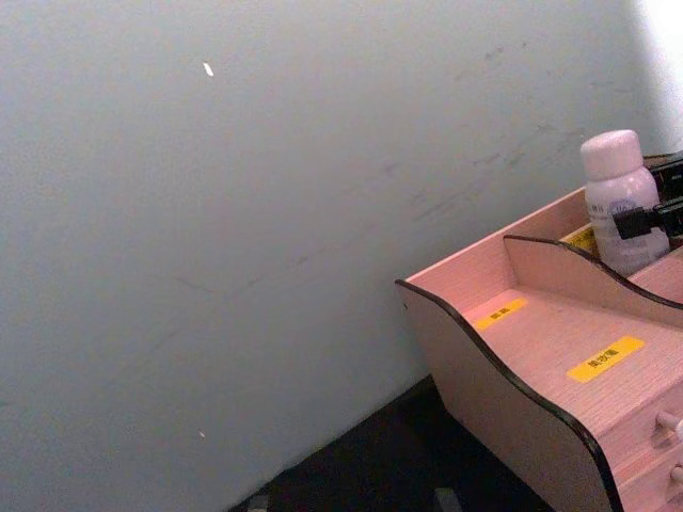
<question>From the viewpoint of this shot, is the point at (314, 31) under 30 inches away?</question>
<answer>yes</answer>
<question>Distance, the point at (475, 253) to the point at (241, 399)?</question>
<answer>about 11.5 inches</answer>
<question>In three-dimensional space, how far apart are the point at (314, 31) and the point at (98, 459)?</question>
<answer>about 18.6 inches</answer>
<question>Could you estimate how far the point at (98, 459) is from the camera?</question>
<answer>about 16.1 inches</answer>
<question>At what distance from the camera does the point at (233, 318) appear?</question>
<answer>about 16.9 inches</answer>
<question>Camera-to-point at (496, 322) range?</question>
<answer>about 16.7 inches</answer>
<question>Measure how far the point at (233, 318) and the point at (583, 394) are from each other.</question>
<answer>about 12.5 inches</answer>
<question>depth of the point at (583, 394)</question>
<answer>about 12.1 inches</answer>
